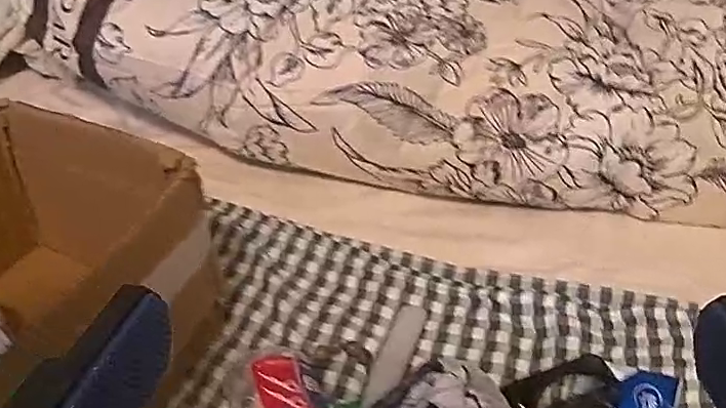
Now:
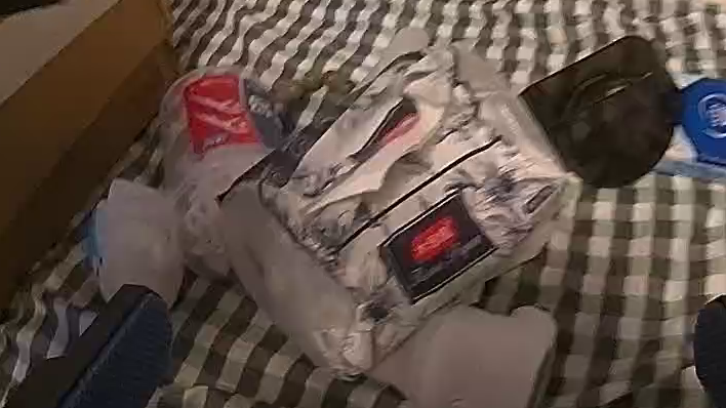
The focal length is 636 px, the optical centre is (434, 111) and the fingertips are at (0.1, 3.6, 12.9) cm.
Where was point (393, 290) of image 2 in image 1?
out of view
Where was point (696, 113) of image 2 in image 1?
[630, 399]
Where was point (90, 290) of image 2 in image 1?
out of view
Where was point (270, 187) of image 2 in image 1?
out of view
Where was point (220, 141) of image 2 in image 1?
out of view
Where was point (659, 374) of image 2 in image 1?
out of view
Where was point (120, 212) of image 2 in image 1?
out of view
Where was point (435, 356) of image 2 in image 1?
out of view
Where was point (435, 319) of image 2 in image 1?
out of view
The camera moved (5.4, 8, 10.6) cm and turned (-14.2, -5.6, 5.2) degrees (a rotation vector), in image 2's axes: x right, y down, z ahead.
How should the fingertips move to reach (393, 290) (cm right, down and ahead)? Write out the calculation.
Same point in image 1: out of view, so can't triangulate
Depth ≈ 20.9 cm
Right of the camera = (x - centre x) · depth / focal length = (393 - 434) · 20.9 / 636 = -1.3 cm
Down from the camera = (y - centre y) · depth / focal length = (290 - 111) · 20.9 / 636 = 5.9 cm
From the fingertips = (right, down, depth) - fingertips = (-1.3, 5.9, 20.9) - (0.1, 3.6, 12.9) = (-1.4, 2.3, 8.0) cm
Is that point where the fingertips would close? no
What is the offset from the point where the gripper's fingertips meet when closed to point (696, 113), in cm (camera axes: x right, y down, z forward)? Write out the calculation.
Same point in image 1: (630, 399)
Lens distortion: too large to triangulate
Depth ≈ 29.1 cm
Right of the camera ≈ 12.8 cm
Down from the camera ≈ 0.1 cm
From the fingertips = (right, down, depth) - fingertips = (12.8, 0.1, 29.1) - (0.1, 3.6, 12.9) = (12.7, -3.5, 16.2) cm
Is that point where the fingertips would close? no
